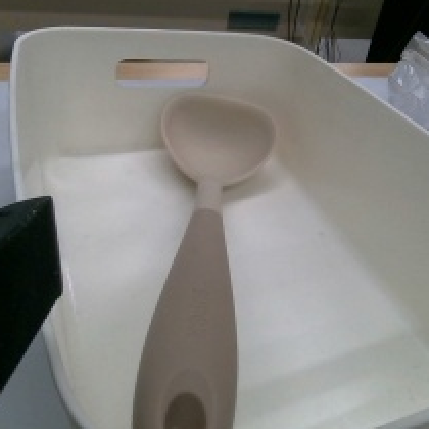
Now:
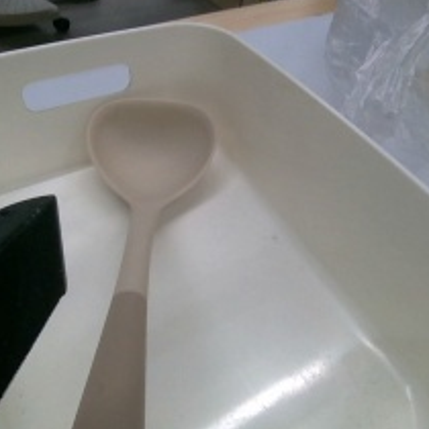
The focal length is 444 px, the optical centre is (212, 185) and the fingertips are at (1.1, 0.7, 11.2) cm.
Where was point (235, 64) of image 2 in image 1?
[304, 74]
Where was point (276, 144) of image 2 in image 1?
[335, 145]
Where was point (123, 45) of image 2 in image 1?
[208, 44]
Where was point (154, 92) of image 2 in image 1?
[226, 92]
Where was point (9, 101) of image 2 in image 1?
[104, 71]
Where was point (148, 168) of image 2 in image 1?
[212, 154]
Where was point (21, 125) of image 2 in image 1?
[108, 97]
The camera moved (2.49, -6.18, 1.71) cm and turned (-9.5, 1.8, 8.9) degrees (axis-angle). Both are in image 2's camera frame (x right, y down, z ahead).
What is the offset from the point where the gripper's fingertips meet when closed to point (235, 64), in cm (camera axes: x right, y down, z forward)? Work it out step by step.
In image 1: (304, 74)
Lens distortion: small
With the camera's turn undone = (304, 74) rotated by (9.5, -1.8, -8.9) degrees = (270, -20)
Shift in y = -20 − 64 = -84 px
Pixels from centre = -20 − 185 = -205 px
Depth = (focal length × move down − pixels from centre × move ahead) / shift = (444 × (-6.18) − (-205) × 1.71) / (-84) = (-2743.92 − (-350.55)) / (-84) = -2393.37 / (-84) = 28.5 cm
Right of the camera = (x − centre x) × depth / focal length = (235 − 212) × 28.5 / 444 = 1.5 cm
Down from the camera = (y − centre y) × depth / focal length = (64 − 185) × 28.5 / 444 = -7.8 cm
From the fingertips = (right, down, depth) − fingertips = (1.5, -7.8, 28.5) − (1.1, 0.7, 11.2) = (0.4, -8.5, 17.3) cm
Between the fingers? no
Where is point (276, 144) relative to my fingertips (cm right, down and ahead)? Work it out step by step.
In image 1: (335, 145)
Lens distortion: small
With the camera's turn undone = (335, 145) rotated by (9.5, -1.8, -8.9) degrees = (310, 52)
Shift in y = 52 − 144 = -92 px
Pixels from centre = 52 − 185 = -133 px
Depth = (focal length × move down − pixels from centre × move ahead) / shift = (444 × (-6.18) − (-133) × 1.71) / (-92) = (-2743.92 − (-227.43)) / (-92) = -2516.49 / (-92) = 27.4 cm
Right of the camera = (x − centre x) × depth / focal length = (276 − 212) × 27.4 / 444 = 3.9 cm
Down from the camera = (y − centre y) × depth / focal length = (144 − 185) × 27.4 / 444 = -2.5 cm
From the fingertips = (right, down, depth) − fingertips = (3.9, -2.5, 27.4) − (1.1, 0.7, 11.2) = (2.8, -3.2, 16.2) cm
Between the fingers? no
